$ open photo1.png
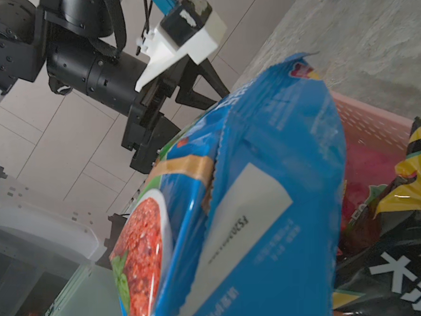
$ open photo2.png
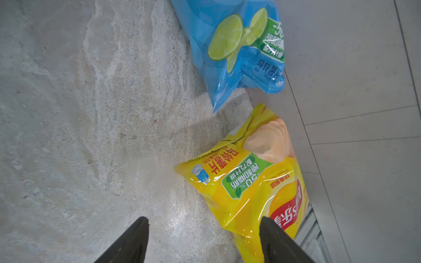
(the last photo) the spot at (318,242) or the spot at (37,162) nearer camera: the spot at (37,162)
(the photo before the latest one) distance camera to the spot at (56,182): 79.2 cm
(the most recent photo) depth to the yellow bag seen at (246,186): 16.7 cm
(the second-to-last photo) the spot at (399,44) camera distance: 49.1 cm
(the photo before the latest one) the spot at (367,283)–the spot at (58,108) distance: 69.2 cm
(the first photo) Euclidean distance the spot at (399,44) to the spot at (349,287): 36.7 cm
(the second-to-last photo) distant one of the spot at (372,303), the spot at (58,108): the spot at (58,108)
